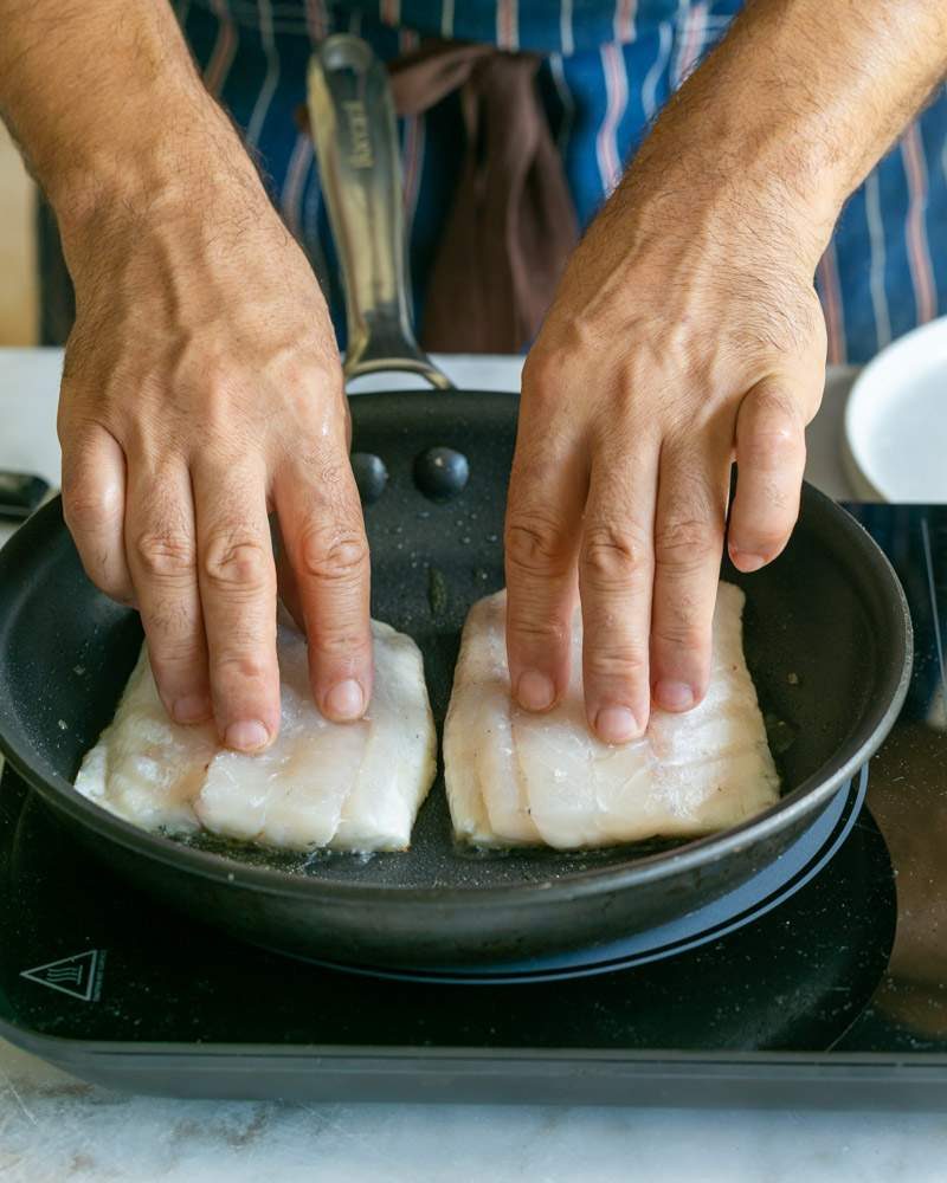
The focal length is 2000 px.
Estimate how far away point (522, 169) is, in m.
0.898
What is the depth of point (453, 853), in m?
0.633
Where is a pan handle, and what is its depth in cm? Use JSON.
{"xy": [365, 204], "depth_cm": 79.8}
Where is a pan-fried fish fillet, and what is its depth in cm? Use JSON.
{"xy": [285, 775], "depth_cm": 63.1}
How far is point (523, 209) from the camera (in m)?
0.919
